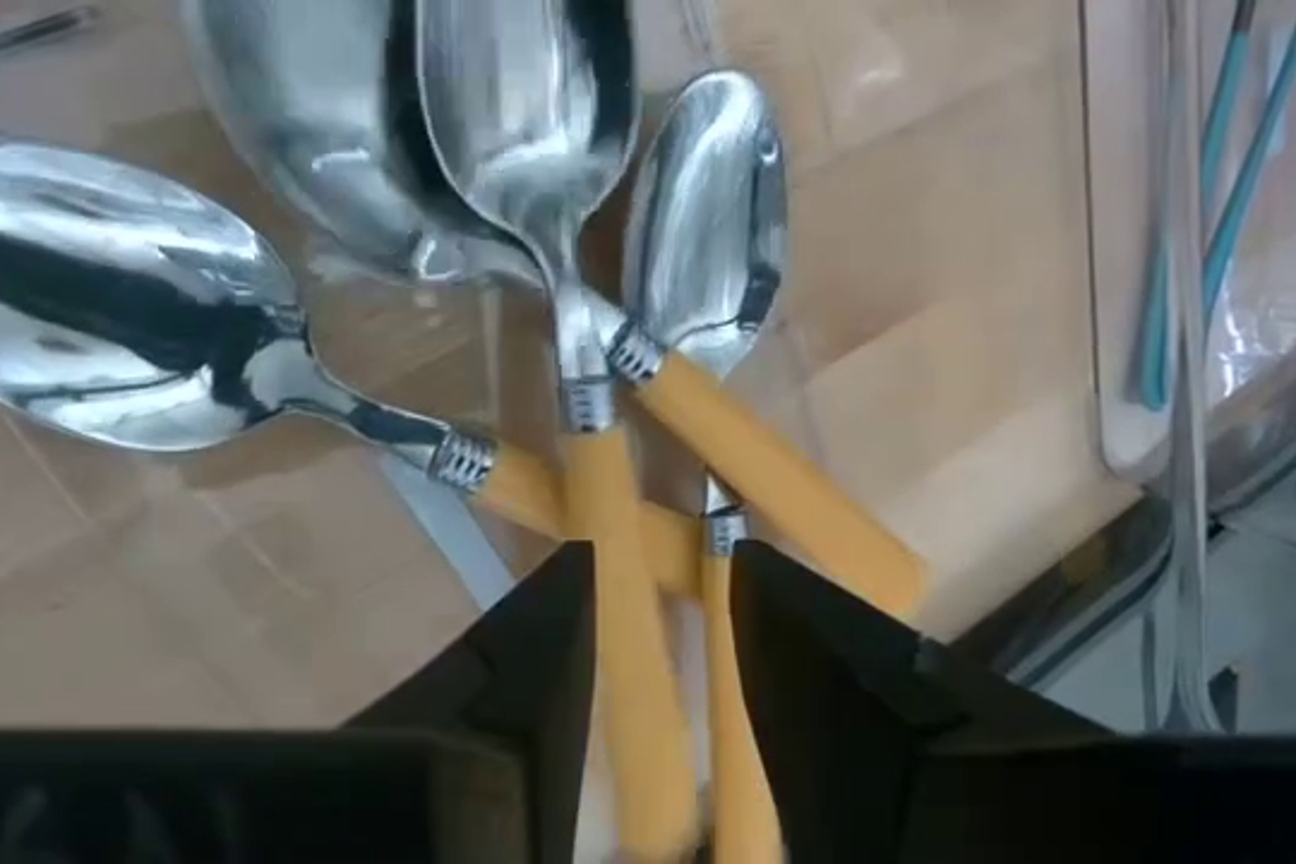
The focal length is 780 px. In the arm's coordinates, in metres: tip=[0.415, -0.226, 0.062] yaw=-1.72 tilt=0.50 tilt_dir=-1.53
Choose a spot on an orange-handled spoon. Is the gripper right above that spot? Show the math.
Orange-handled spoon: at (618, 541)
Where the gripper would land: (517, 471)
Gap right in the picture ~ 0.015 m
Gap up in the picture ~ -0.012 m
Picture right, in the arm's axes = (cos(yaw), sin(yaw)) = (cos(-1.72), sin(-1.72)) = (-0.149, -0.989)
Picture up, in the arm's axes = (-sin(yaw), cos(yaw)) = (0.989, -0.149)
Move = gap right * picture right + gap up * picture up = 0.015 * (-0.149, -0.989) + (-0.012) * (0.989, -0.149) = (-0.014, -0.013) m
Goal = tip + move = (0.415, -0.226) + (-0.014, -0.013) = (0.401, -0.239) m
Distance to move = sqrt((-0.014)**2 + (-0.013)**2) = 0.019 m
Lined up (within 0.02 m)? 0.019 < 0.02, so yes
